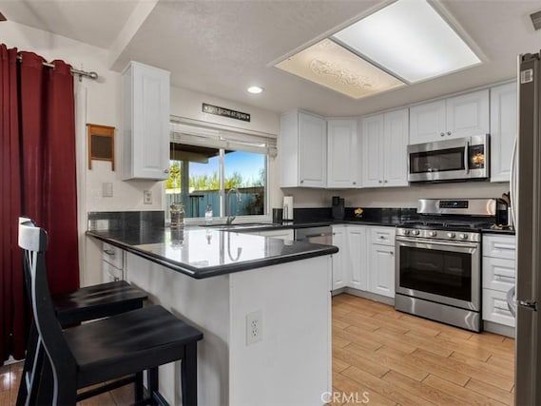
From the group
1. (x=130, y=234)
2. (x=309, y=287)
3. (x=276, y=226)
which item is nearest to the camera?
(x=309, y=287)

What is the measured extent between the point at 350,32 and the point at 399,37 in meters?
0.40

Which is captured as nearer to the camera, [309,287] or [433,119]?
[309,287]

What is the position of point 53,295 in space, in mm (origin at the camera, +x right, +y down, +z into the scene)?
(-1148, 488, 1650)

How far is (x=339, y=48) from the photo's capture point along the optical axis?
7.85 ft

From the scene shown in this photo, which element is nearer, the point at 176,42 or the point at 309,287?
the point at 309,287

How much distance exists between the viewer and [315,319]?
4.78ft

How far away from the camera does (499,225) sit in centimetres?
288

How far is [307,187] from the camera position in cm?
403

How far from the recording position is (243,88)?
10.1 feet

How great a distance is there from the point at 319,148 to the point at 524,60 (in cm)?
289

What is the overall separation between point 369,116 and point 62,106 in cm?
331

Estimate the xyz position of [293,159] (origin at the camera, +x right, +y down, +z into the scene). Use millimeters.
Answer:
(283, -540, 3814)

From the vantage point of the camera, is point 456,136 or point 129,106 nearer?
point 129,106

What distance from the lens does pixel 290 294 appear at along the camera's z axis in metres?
1.35

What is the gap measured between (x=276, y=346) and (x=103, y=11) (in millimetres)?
2364

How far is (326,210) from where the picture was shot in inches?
178

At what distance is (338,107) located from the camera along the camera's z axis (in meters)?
3.71

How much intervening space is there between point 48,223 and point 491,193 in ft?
13.3

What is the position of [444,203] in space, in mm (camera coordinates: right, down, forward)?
(1976, 11, 3488)

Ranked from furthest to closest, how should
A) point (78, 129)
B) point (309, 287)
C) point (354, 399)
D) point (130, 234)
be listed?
point (78, 129)
point (130, 234)
point (354, 399)
point (309, 287)

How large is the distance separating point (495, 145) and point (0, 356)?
14.3ft

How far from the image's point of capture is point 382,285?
347cm
